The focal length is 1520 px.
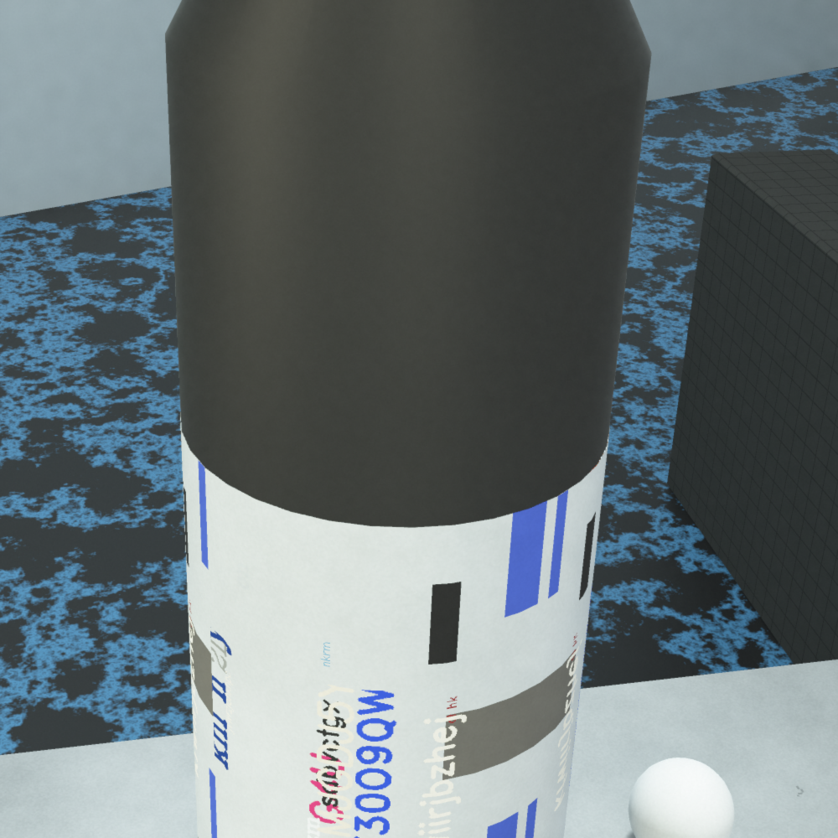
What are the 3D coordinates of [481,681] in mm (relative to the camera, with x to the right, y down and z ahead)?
(12, 51, 297)

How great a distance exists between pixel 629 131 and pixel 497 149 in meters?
0.032

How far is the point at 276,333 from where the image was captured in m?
0.263

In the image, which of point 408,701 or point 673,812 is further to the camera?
point 673,812

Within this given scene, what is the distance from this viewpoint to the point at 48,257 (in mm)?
2792

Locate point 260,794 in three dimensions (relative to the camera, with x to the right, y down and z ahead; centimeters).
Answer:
(-3.3, 7.8, 31.6)

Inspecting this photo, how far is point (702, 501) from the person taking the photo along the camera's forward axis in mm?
2032

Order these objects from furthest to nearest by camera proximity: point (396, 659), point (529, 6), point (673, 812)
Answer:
point (673, 812) → point (396, 659) → point (529, 6)

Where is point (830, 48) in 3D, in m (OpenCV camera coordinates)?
(1.116, -1.007, 4.124)

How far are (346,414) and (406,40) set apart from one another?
2.57 inches

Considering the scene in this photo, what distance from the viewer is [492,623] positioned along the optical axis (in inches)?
11.46

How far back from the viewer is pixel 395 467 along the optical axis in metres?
0.269

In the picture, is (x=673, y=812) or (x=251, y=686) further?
(x=673, y=812)

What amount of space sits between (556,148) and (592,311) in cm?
3.6

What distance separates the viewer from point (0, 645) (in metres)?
1.776

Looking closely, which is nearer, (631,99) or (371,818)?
(631,99)

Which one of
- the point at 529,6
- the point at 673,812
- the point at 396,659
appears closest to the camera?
the point at 529,6

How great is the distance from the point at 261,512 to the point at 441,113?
85mm

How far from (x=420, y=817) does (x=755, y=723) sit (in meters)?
0.193

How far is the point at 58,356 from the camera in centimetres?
244.0

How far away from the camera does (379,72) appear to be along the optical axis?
9.38 inches

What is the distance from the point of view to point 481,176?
24.5cm

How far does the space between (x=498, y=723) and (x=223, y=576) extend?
0.205 feet
